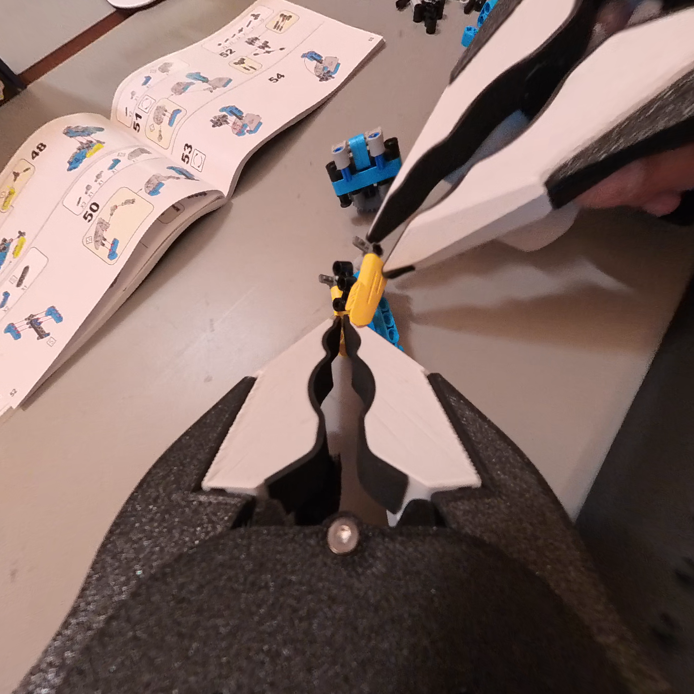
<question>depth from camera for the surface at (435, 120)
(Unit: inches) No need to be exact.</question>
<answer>Looks like 5 in.</answer>
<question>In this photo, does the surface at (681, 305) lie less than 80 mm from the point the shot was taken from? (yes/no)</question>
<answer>no</answer>
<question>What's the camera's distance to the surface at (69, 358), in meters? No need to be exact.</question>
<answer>The camera is 0.17 m from the surface at (69, 358).</answer>
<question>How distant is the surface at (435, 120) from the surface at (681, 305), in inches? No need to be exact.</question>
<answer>About 6 in apart.</answer>
